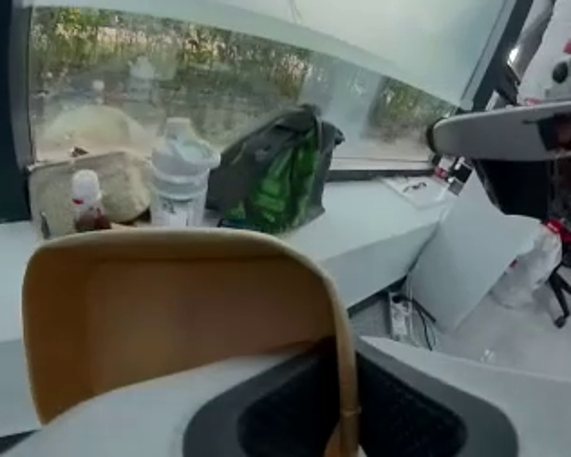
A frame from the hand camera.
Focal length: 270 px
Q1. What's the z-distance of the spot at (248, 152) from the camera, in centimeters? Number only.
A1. 49

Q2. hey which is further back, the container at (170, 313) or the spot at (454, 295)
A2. spot at (454, 295)

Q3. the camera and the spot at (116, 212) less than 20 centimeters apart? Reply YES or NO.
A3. NO.

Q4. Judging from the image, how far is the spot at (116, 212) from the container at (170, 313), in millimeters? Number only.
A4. 417

